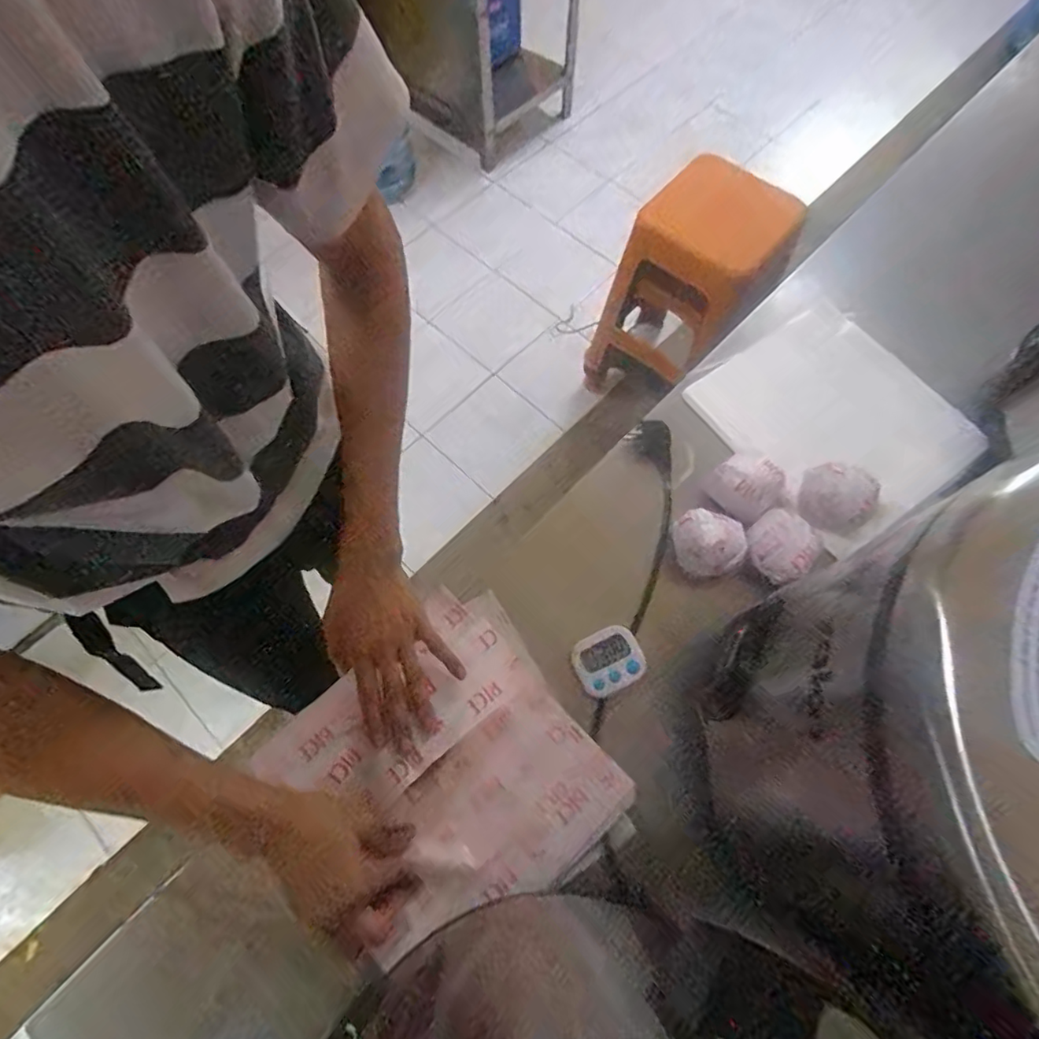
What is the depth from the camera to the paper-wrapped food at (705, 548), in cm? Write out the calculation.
Opposite edges: (671, 544), (748, 544)
True size across the view ≈ 8.1 cm
Apparent size = 748 - 671 = 77 px
Focal length ≈ 560 px
Depth = focal length · true size / apparent size = 560 · 8.1 / 77 = 58.9 cm
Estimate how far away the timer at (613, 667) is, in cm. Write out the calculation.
Opposite edges: (577, 677), (639, 644)
True size across the view ≈ 7.1 cm
Apparent size = √((639 - 577)² + (677 - 644)²) = 70 px
Depth = focal length · true size / apparent size = 560 · 7.1 / 70 = 56.8 cm
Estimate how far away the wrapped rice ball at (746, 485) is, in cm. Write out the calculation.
Opposite edges: (732, 455), (783, 506)
True size across the view ≈ 8.0 cm
Apparent size = √((783 - 732)² + (506 - 455)²) = 72 px
Depth = focal length · true size / apparent size = 560 · 8.0 / 72 = 62.2 cm
